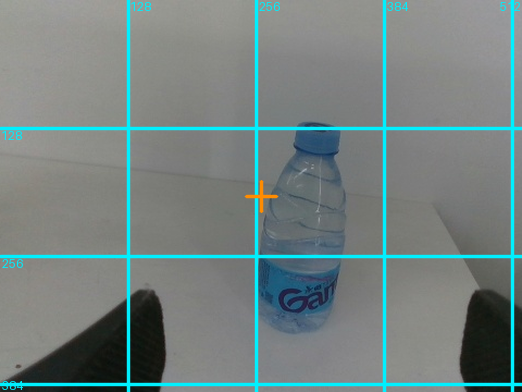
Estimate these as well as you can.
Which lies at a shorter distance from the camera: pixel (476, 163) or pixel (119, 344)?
Pretty sure it's pixel (119, 344).
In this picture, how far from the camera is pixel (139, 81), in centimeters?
Looks like 60 centimeters.
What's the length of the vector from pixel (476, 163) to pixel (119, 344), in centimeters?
61 centimeters or so.
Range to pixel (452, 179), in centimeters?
Looks like 63 centimeters.
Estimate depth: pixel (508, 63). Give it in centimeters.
Pixel (508, 63) sits about 57 centimeters away.
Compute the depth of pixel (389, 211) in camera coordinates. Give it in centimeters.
It's 63 centimeters away.
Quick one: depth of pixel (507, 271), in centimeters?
I'd estimate 69 centimeters.
